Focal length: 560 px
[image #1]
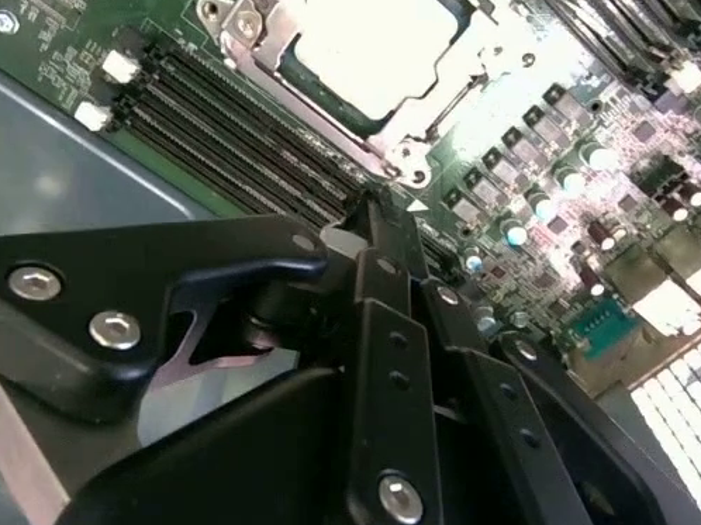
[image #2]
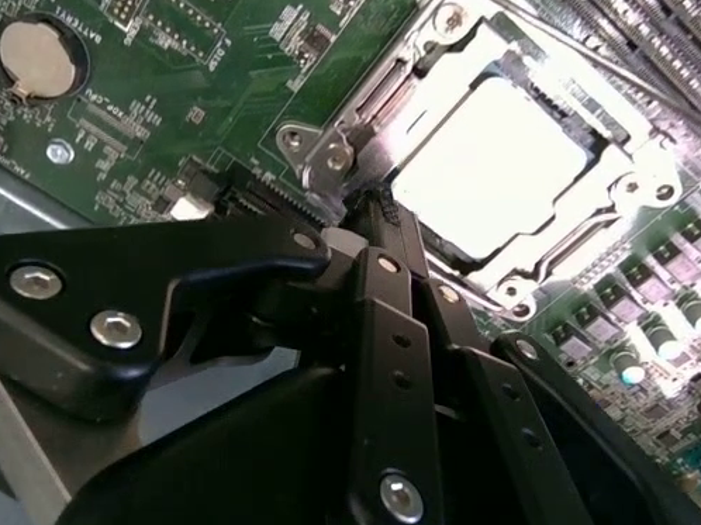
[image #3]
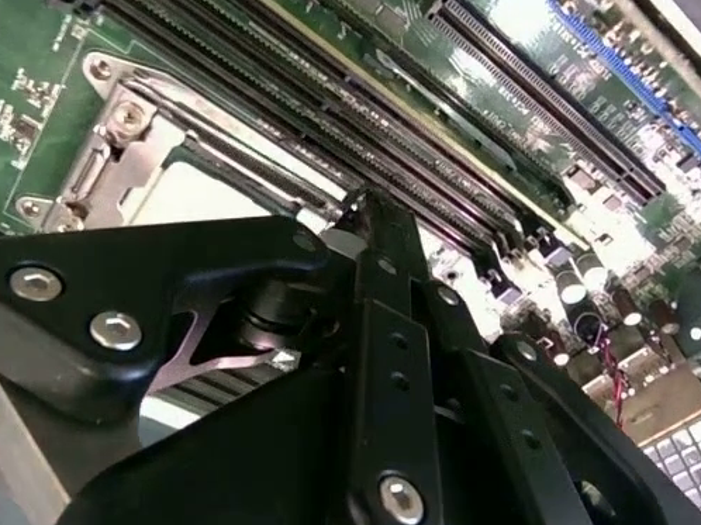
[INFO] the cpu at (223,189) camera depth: 164 millimeters.
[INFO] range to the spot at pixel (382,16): 143 millimeters.
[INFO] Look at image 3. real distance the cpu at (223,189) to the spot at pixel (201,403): 113 millimeters.
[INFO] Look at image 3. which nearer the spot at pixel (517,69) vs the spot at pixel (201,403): The spot at pixel (517,69).
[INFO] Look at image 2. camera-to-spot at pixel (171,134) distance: 161 millimeters.
